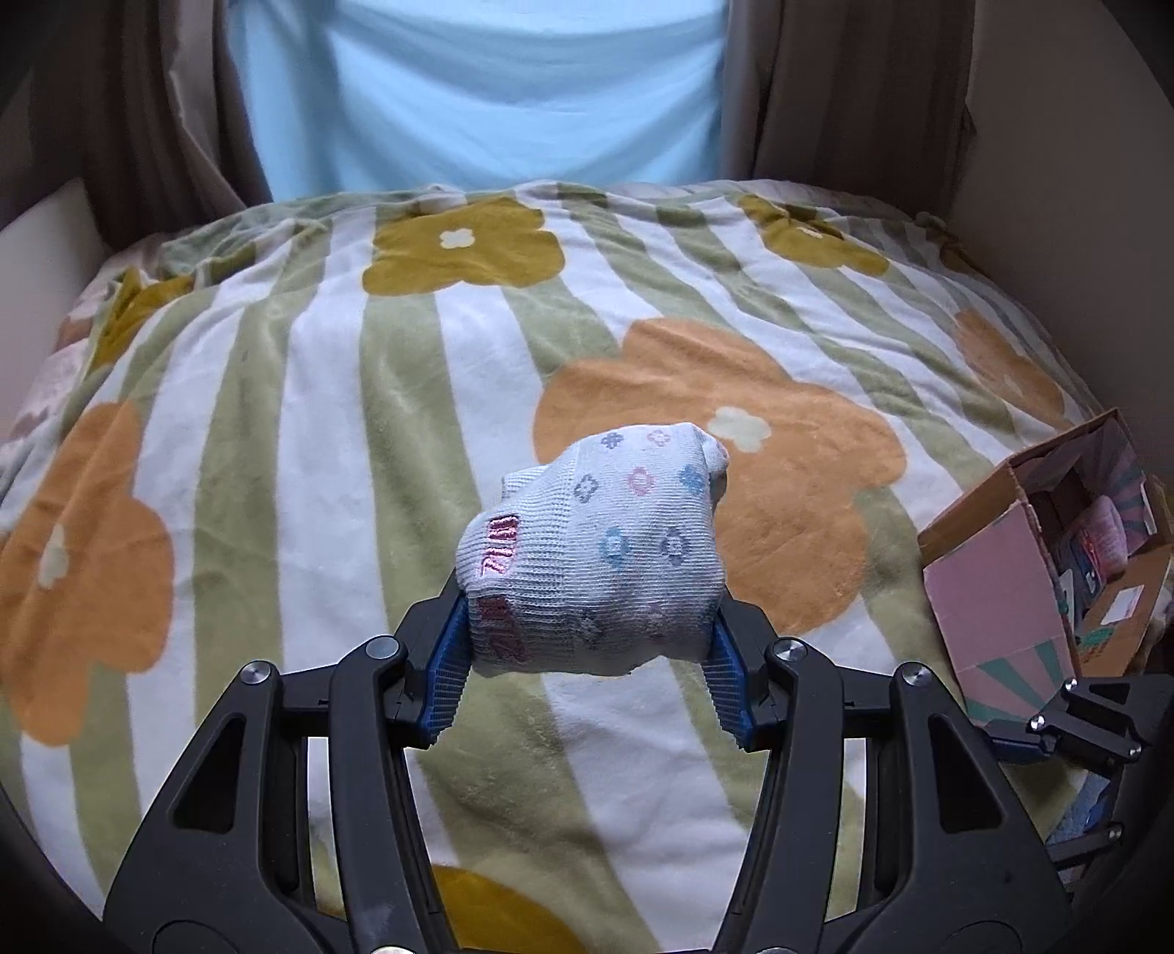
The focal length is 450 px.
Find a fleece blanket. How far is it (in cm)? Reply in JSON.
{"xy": [266, 461], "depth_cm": 25.3}
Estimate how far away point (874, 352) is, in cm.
41.3
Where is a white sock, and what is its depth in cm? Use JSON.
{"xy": [593, 568], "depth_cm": 8.9}
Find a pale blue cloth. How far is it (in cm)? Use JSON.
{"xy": [360, 94], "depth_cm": 62.7}
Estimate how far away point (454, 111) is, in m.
0.727
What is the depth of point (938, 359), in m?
0.401
